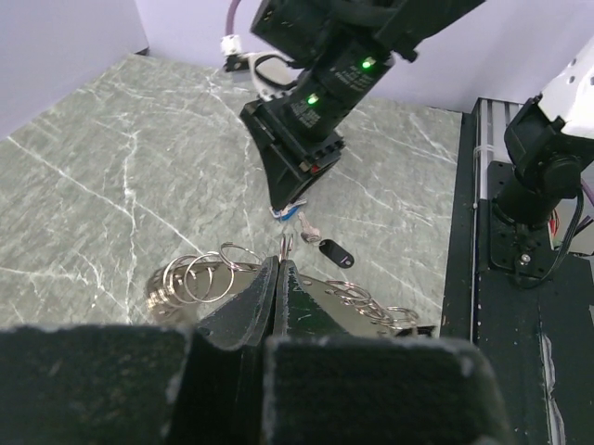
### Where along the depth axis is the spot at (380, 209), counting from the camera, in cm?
The depth is 48.7cm.

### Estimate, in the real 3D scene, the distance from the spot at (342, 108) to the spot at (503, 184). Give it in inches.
11.9in

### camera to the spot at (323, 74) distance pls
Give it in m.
About 0.313m.

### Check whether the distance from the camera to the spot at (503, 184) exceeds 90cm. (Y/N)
N

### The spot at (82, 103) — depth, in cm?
Maybe 66.0cm.

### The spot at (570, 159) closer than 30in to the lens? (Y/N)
Y

